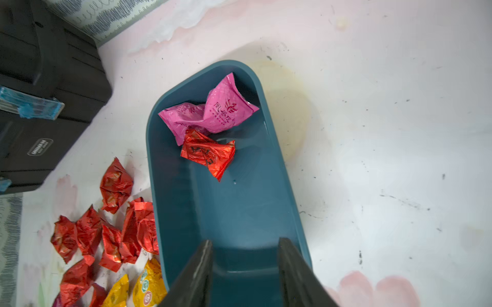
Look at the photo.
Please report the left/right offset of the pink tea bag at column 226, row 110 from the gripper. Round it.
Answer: 2 cm to the left
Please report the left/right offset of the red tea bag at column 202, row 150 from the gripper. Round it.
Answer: 6 cm to the left
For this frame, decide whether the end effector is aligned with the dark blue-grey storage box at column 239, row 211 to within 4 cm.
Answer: no
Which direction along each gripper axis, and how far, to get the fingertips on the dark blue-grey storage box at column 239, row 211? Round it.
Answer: 1 cm to the left / 9 cm down / 12 cm forward
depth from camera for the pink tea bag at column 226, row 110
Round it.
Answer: 21 cm
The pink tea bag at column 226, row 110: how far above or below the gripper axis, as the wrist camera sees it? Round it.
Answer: 3 cm up
